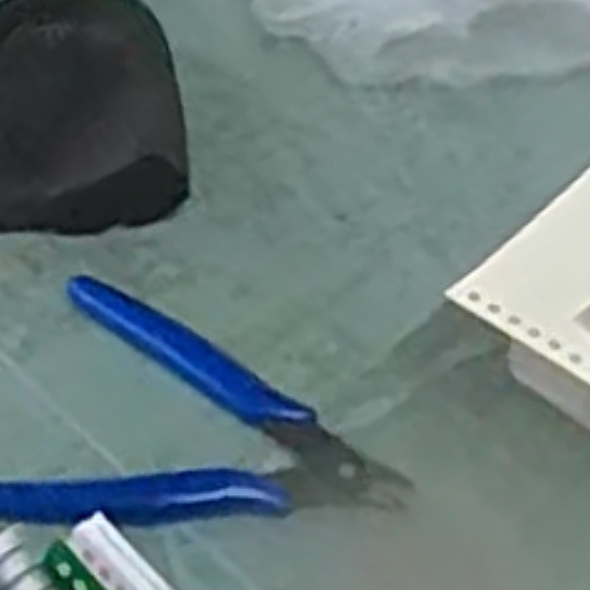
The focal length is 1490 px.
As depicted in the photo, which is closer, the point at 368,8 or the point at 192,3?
the point at 368,8

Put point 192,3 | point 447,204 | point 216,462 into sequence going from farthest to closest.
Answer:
point 192,3 → point 447,204 → point 216,462

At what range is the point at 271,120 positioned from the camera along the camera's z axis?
21.43 inches

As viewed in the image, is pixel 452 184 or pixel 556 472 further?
pixel 452 184

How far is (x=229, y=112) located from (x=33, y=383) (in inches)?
5.33

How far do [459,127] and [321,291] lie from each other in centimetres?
8.9

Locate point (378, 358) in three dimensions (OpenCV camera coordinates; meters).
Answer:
(0.026, 0.020, 0.475)

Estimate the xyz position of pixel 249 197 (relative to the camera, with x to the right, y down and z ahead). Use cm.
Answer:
(-1.6, -3.4, 51.9)

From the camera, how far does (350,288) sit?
1.616 ft

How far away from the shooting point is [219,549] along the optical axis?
1.419 ft

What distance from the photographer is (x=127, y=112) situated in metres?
0.510

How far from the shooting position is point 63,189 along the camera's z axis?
1.625ft

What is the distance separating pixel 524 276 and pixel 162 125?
0.504 feet

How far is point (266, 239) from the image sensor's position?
509 millimetres

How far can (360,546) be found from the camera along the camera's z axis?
43.0 cm

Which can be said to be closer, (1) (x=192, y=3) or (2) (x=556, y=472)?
(2) (x=556, y=472)

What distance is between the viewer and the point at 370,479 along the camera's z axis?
440 mm

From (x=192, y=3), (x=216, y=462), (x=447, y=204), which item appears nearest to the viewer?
(x=216, y=462)

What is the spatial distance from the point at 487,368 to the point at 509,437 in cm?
2.6

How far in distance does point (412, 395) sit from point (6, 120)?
173mm

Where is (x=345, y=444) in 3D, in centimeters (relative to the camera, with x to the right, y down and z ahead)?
(1.5, 4.4, 44.6)

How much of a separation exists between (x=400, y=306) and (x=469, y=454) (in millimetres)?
60

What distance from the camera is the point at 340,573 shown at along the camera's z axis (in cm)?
42.6
